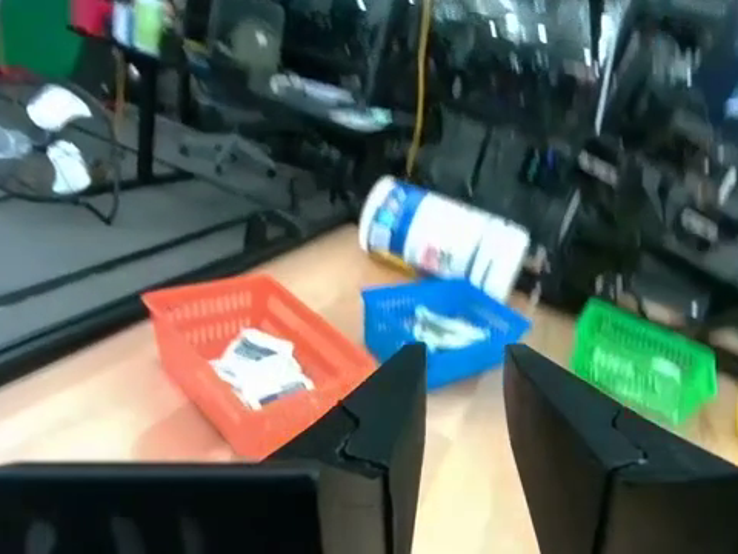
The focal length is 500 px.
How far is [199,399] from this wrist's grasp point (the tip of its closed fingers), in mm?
300

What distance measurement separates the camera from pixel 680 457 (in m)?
0.056

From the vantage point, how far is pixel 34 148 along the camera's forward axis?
2.544m

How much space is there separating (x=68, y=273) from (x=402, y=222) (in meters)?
1.978

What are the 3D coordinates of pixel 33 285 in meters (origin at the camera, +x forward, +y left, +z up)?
(2.031, 1.278, -0.033)

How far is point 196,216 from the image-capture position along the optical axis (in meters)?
3.022

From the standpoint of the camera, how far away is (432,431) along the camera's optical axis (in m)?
0.410

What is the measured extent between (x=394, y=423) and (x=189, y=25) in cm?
434.4

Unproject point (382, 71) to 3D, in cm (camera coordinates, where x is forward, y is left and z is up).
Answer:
(291.7, -8.2, 119.6)

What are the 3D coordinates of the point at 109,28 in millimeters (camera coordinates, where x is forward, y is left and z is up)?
(2490, 1218, 1176)

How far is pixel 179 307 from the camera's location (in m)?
0.412

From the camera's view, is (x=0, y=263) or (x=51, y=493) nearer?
(x=51, y=493)

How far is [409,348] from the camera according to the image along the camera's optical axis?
10.1 centimetres

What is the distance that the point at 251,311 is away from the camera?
1.509 feet

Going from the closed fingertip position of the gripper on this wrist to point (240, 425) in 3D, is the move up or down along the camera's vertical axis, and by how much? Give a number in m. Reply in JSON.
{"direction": "down", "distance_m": 0.074}

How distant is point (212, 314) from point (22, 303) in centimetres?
185.3

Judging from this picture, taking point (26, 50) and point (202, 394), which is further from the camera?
point (26, 50)

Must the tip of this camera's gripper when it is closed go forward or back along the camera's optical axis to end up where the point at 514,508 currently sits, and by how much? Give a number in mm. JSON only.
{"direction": "forward", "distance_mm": 245}

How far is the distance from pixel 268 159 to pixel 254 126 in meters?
0.247

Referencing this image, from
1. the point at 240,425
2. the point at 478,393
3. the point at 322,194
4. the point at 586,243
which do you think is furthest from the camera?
the point at 322,194

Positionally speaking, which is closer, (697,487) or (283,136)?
(697,487)

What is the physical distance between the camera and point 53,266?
218.3cm

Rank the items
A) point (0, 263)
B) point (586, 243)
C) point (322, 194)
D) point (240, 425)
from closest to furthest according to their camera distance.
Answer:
1. point (240, 425)
2. point (586, 243)
3. point (0, 263)
4. point (322, 194)

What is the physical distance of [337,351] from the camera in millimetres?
402

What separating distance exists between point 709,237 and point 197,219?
282.9 centimetres

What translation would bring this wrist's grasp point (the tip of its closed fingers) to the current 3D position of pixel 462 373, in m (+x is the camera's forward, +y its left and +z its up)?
(0.366, -0.069, -0.072)

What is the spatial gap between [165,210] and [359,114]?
1.394m
